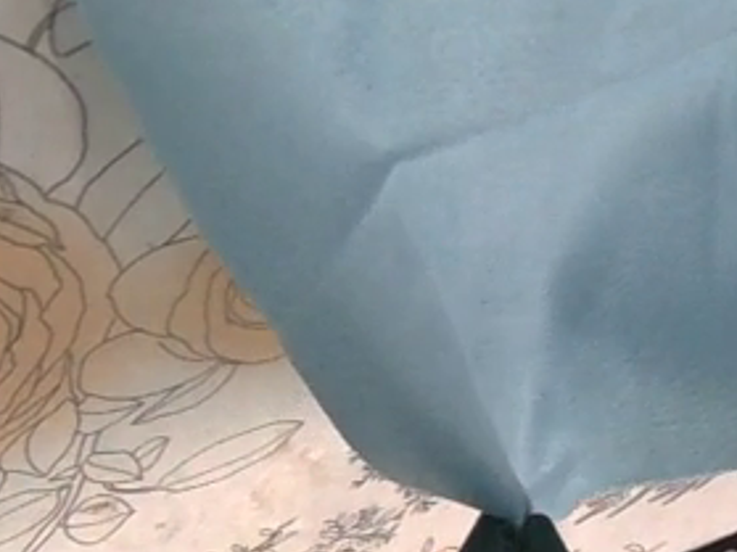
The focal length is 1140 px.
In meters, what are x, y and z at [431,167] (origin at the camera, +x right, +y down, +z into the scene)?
(0.008, -0.013, 0.137)

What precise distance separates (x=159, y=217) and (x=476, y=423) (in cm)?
4.7

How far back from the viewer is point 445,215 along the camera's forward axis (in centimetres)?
14.0

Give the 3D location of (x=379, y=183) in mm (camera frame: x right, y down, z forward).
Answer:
(2, -10, 134)

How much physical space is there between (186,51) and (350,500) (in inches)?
3.56

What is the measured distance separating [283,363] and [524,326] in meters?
0.032

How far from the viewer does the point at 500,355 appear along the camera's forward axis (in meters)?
0.148

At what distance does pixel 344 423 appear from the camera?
14.5cm

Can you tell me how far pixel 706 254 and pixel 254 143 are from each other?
70mm

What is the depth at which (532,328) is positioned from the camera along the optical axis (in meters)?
0.150

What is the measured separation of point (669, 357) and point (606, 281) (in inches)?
0.59

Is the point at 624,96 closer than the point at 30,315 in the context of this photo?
No

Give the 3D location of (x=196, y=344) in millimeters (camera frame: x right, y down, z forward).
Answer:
(-20, 8, 140)

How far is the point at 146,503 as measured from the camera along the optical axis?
0.156m

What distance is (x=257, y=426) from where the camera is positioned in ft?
0.514

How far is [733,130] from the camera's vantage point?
15.6 centimetres

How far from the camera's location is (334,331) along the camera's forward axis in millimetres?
138

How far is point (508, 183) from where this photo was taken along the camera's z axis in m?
0.144
